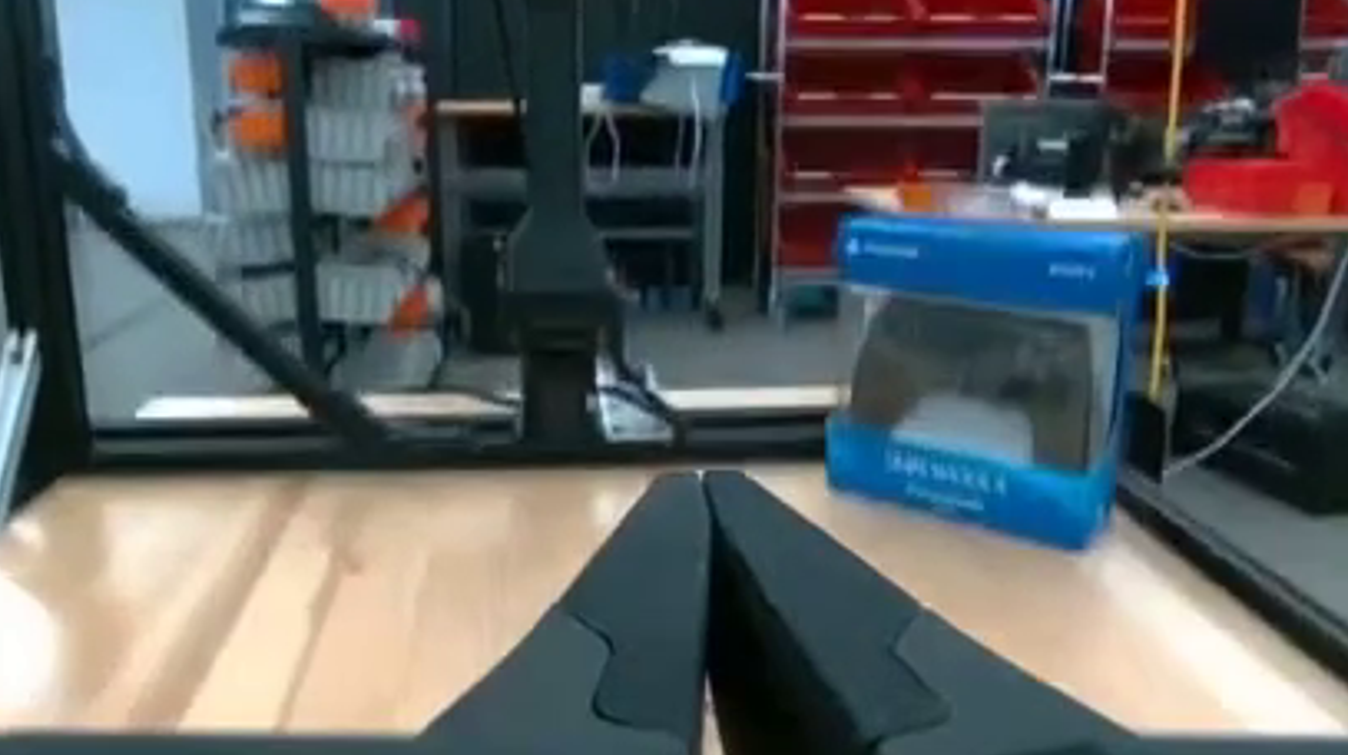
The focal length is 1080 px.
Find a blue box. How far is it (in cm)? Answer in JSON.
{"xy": [995, 302], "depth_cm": 62.9}
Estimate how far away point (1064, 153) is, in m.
2.683
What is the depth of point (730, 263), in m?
4.031
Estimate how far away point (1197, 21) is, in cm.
345.1
